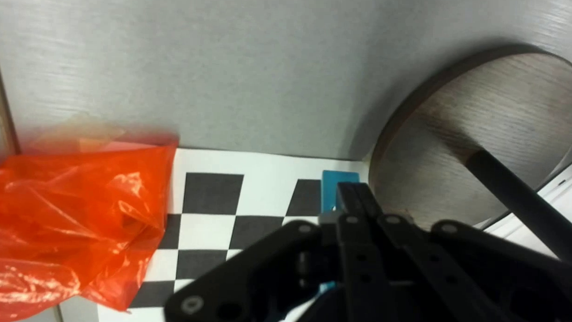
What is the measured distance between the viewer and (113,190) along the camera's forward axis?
21.5cm

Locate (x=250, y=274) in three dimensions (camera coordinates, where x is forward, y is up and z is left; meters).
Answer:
(0.097, -0.032, 0.010)

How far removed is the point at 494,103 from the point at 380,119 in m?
0.076

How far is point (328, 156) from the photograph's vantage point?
0.250 meters

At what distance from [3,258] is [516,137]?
36.2 centimetres

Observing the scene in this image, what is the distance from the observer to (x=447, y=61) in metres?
0.220

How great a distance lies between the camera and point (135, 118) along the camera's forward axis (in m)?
0.202

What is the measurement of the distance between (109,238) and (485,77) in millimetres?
272

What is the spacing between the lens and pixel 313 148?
242mm

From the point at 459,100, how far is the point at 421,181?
6.9cm

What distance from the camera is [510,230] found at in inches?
13.86

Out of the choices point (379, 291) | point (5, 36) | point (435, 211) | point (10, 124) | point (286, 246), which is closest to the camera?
point (379, 291)

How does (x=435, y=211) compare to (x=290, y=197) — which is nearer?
(x=290, y=197)

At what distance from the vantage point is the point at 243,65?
0.195 m

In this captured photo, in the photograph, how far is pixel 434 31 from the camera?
20.5 cm

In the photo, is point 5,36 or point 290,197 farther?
point 290,197

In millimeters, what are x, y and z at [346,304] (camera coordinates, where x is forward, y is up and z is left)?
(81, -34, -14)
